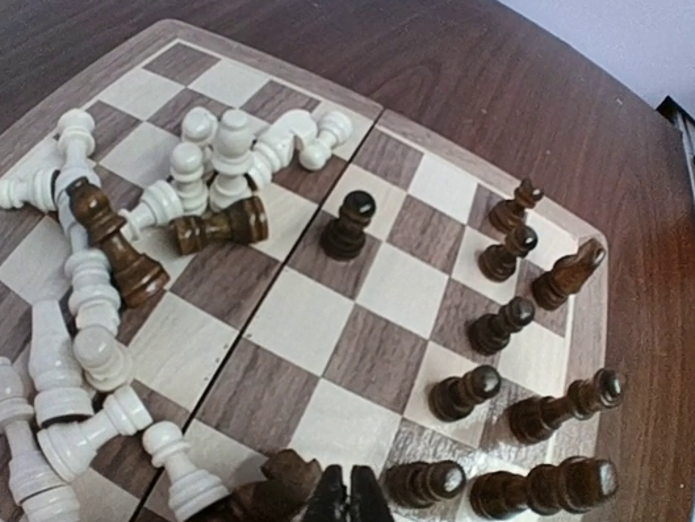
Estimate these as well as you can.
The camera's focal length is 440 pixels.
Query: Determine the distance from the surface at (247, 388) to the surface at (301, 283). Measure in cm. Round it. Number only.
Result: 4
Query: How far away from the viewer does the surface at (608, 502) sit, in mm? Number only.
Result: 162
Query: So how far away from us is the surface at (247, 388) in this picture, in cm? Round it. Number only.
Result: 13
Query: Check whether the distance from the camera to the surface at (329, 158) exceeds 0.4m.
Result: no
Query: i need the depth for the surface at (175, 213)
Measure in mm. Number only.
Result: 144
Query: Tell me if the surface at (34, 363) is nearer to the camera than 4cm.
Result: no
